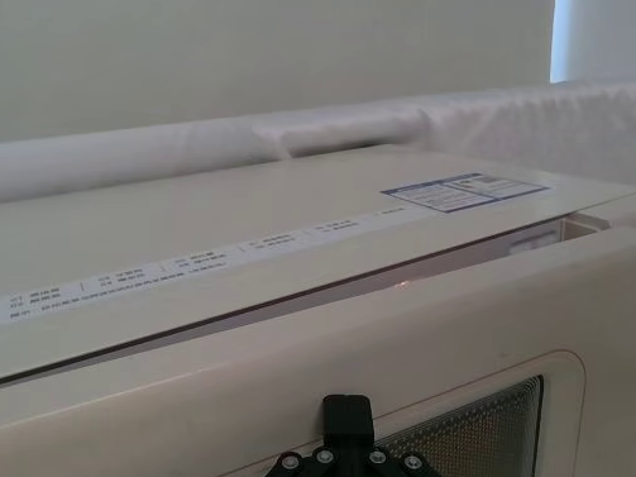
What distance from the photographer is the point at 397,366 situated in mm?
180

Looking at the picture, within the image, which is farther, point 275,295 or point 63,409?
point 275,295

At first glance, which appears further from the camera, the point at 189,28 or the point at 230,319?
the point at 189,28

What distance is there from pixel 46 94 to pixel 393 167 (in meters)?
0.33

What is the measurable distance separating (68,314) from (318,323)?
9.4 cm

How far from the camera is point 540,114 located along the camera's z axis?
26.19 inches

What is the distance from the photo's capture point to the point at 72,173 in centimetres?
39.3

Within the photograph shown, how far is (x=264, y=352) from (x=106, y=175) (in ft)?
0.98

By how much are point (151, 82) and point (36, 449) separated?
43.6 cm

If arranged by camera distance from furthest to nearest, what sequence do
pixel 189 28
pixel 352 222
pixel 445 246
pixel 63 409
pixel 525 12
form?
pixel 525 12
pixel 189 28
pixel 352 222
pixel 445 246
pixel 63 409

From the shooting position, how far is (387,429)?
18.4 cm

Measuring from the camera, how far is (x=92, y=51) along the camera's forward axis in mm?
475

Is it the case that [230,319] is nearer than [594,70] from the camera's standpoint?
Yes

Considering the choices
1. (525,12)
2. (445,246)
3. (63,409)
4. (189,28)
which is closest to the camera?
(63,409)

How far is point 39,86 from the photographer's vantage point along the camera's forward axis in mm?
460

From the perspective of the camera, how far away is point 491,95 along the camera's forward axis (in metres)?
0.62

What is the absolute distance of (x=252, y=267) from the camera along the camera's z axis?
0.22 metres

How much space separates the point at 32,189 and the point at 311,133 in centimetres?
25.0

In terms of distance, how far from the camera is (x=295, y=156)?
19.23 inches

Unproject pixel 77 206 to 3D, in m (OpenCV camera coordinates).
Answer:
(-0.169, -0.022, 0.351)

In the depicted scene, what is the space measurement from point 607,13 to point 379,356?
911mm

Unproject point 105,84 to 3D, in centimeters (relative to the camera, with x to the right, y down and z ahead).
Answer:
(-20.9, -15.2, 48.8)

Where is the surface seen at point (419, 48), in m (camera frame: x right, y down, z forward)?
(0.141, -0.265, 0.695)
